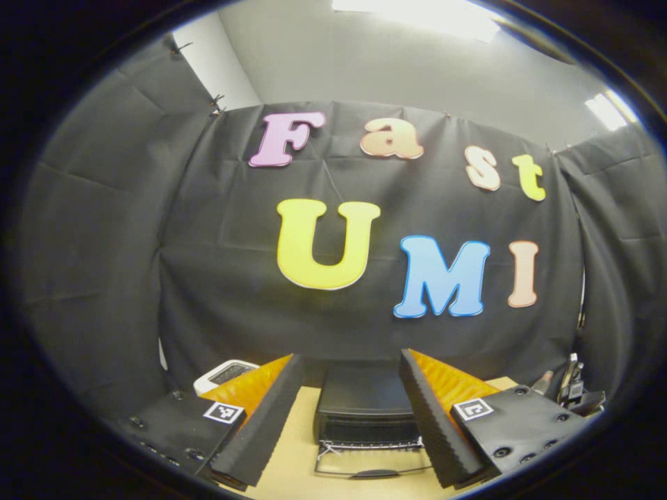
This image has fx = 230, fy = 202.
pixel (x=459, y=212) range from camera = 74cm
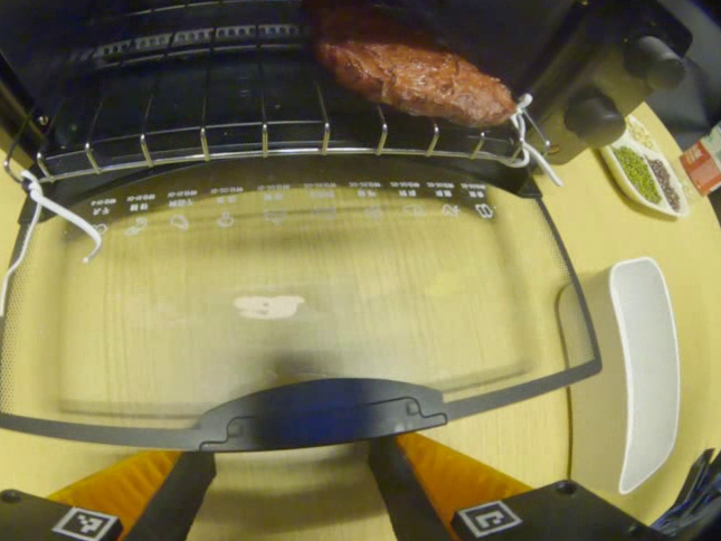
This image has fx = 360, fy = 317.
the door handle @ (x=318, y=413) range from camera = 11cm
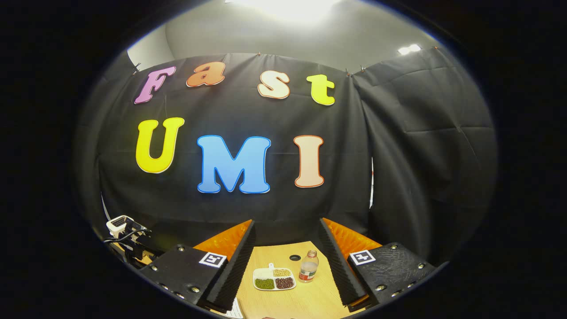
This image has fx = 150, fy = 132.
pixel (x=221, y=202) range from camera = 57cm
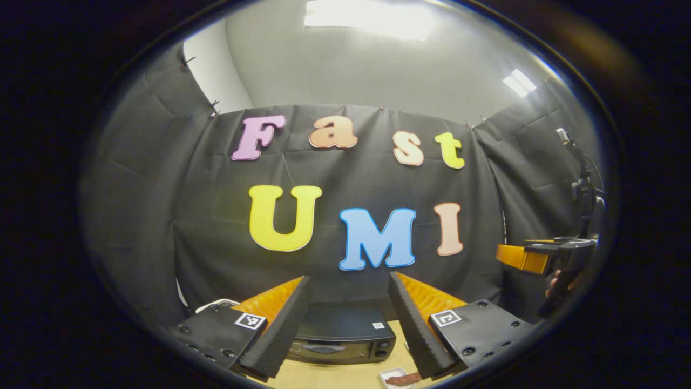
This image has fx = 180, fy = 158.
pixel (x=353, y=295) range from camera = 66cm
